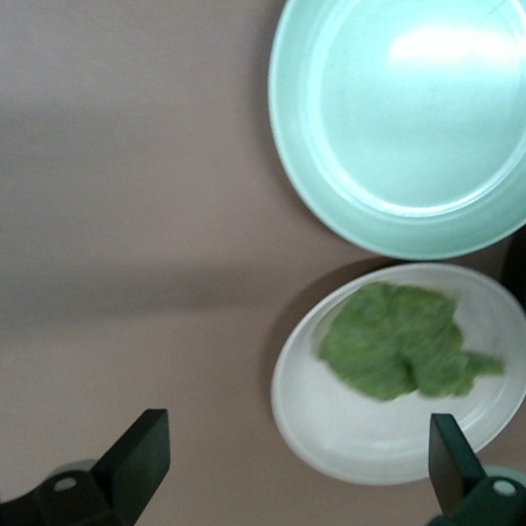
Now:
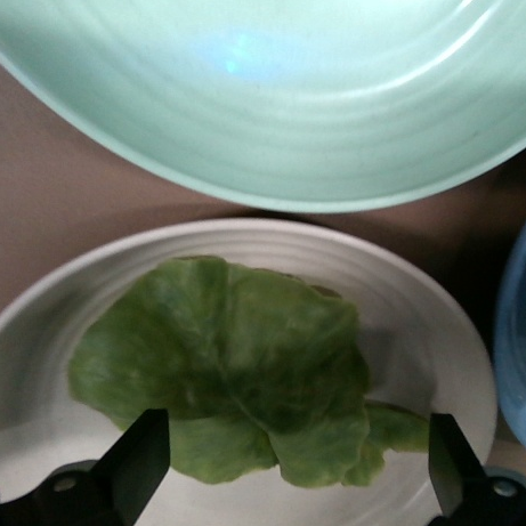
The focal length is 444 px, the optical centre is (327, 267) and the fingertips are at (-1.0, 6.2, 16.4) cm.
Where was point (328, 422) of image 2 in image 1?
[445, 360]
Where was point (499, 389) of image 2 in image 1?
out of view
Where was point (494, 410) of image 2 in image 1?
out of view
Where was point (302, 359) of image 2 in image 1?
[431, 328]
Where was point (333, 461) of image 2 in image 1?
[448, 382]
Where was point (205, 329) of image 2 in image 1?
[383, 317]
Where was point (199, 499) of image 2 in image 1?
[373, 413]
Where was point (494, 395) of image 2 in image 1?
out of view
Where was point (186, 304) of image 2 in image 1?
[374, 305]
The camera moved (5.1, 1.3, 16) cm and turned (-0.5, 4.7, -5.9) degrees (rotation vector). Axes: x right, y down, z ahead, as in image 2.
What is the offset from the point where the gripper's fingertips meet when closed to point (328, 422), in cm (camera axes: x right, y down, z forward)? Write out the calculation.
In image 1: (445, 360)
Lens distortion: small
Without the rotation = (445, 360) rotated by (0.5, -4.7, 5.9) degrees = (397, 364)
Disparity in x = 397 - 328 = 69 px
Pixels from centre = 397 - 327 = 70 px
Depth = (focal length × move right - pixels from centre × move ahead) / disparity = (444 × 5.1 - 70 × 16) / 69 = (2264.4 - 1120) / 69 = 1144.4 / 69 = 16.6 cm
Right of the camera = (x - centre x) × depth / focal length = (328 - 327) × 16.6 / 444 = 0.0 cm
Down from the camera = (y - centre y) × depth / focal length = (422 - 267) × 16.6 / 444 = 5.8 cm
Offset = (right, down, depth) - fingertips = (0.0, 5.8, 16.6) - (-1.0, 6.2, 16.4) = (1.0, -0.4, 0.2) cm
If I closed now, would that point be between the fingertips? yes
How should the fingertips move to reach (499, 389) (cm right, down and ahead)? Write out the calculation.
In image 1: out of view, so can't triangulate
Depth by eye ≈ 17.1 cm
Right of the camera = (x - centre x) × depth / focal length = (499 - 327) × 17.1 / 444 = 6.6 cm
Down from the camera = (y - centre y) × depth / focal length = (389 - 267) × 17.1 / 444 = 4.7 cm
Offset = (right, down, depth) - fingertips = (6.6, 4.7, 17.1) - (-1.0, 6.2, 16.4) = (7.6, -1.5, 0.7) cm
If I closed now, would that point be between the fingertips? no
